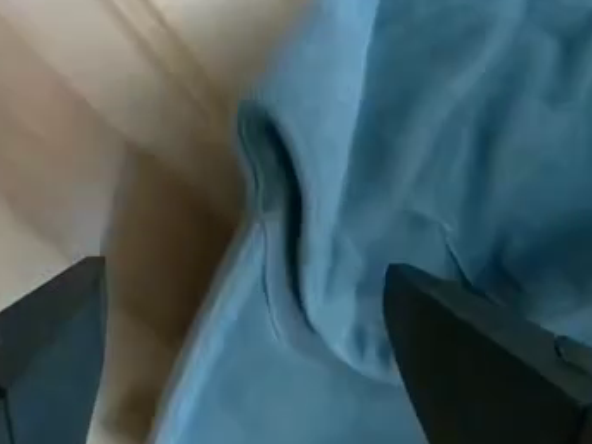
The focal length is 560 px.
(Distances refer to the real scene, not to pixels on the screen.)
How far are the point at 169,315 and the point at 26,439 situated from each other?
0.115m

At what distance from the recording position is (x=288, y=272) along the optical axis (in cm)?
15.0

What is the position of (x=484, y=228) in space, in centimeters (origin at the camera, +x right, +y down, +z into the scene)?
(6.6, 0.2, 21.2)

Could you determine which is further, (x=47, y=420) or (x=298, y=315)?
(x=298, y=315)

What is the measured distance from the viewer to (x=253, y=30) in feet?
0.536

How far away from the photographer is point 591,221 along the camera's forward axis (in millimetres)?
215

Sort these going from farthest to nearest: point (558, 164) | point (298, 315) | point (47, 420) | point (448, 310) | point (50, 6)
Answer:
1. point (558, 164)
2. point (298, 315)
3. point (50, 6)
4. point (448, 310)
5. point (47, 420)

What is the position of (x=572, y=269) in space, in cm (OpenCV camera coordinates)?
(9.5, 1.6, 21.1)

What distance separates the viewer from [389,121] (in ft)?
0.586

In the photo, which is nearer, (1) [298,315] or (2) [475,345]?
(2) [475,345]

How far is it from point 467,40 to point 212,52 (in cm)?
7.8

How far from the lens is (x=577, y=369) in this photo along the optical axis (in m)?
0.073

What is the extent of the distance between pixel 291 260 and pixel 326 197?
2.3cm

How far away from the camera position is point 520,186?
0.210 m

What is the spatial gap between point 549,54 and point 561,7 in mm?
15

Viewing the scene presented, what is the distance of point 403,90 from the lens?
0.176 m

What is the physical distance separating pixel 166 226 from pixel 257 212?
5.1 centimetres

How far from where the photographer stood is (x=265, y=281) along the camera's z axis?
0.147 metres

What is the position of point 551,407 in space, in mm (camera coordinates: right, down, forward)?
(29, 21, 70)

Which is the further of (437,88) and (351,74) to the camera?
(437,88)

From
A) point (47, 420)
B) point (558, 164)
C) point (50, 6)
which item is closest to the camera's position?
point (47, 420)

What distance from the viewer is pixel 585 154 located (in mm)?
211

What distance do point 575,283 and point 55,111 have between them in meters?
0.180
